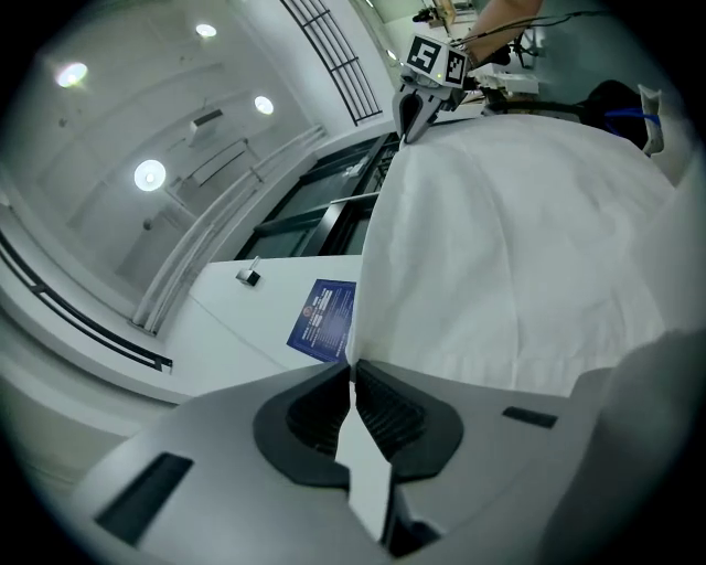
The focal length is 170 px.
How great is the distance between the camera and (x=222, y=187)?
257.5 centimetres

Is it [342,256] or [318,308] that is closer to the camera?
[318,308]

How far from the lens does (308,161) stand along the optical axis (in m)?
3.570

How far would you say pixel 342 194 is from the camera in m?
1.724

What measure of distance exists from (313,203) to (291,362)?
2.484 metres

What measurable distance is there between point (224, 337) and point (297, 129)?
5.480m

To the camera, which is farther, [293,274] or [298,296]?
[293,274]

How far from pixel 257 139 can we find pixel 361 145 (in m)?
2.434

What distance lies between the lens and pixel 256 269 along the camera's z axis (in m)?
1.056

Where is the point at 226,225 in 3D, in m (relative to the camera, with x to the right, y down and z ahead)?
(-2.157, -0.928, 2.443)

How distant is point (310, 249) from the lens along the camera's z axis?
134.4 centimetres

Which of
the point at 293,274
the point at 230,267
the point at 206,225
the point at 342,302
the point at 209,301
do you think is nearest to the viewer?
the point at 342,302

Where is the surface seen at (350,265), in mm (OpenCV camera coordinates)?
(-3, -56, 687)

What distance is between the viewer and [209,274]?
1674 millimetres

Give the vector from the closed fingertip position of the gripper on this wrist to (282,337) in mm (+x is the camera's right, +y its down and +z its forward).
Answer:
(-281, 181, 514)

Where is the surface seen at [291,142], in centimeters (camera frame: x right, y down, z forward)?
(-142.8, -329.9, 325.8)

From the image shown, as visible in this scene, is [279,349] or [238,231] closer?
[279,349]

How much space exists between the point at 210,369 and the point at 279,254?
61.71 inches

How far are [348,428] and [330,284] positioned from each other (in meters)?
0.497

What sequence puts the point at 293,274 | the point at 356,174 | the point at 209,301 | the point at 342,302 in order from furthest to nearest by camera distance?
the point at 356,174 > the point at 209,301 > the point at 293,274 > the point at 342,302

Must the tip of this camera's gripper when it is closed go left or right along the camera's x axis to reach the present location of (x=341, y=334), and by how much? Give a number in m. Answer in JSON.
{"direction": "left", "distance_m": 0.039}

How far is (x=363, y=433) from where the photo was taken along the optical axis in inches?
13.25

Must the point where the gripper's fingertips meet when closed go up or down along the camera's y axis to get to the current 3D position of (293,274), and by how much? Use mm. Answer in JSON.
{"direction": "up", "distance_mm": 78}

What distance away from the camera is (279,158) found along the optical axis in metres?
3.109

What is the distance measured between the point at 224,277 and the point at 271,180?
2.772 meters

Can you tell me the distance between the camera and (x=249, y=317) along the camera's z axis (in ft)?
2.619

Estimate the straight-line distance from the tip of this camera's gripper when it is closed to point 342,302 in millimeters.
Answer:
483
